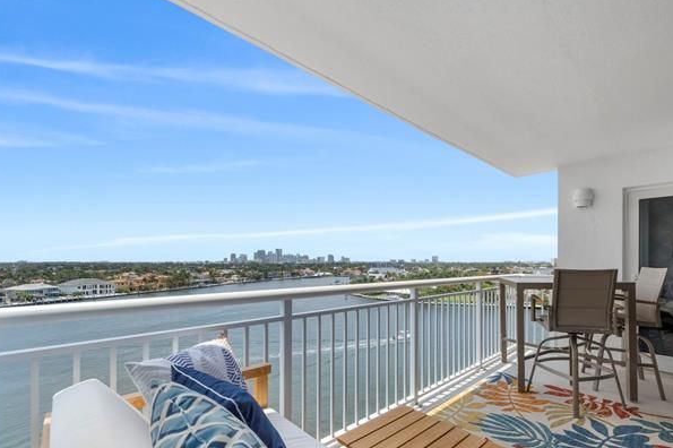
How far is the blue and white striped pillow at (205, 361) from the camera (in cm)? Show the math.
Opposite edges: (168, 358), (247, 385)
True size ≈ 31.3 cm
Size in the image = √((247 − 168)² + (385 − 358)²) = 83 px
Focal length ≈ 360 px
Distance = focal length × true size ÷ size in the image = 360 × 31.3 ÷ 83 = 135.8 cm
